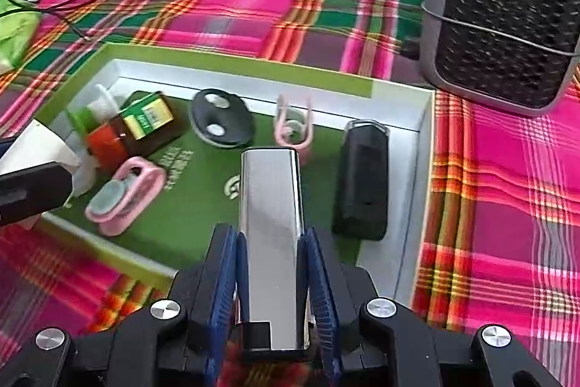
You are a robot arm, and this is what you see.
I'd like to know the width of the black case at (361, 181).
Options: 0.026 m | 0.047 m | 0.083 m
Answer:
0.026 m
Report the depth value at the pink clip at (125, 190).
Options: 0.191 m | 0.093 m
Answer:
0.191 m
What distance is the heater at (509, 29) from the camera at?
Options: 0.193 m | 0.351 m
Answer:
0.193 m
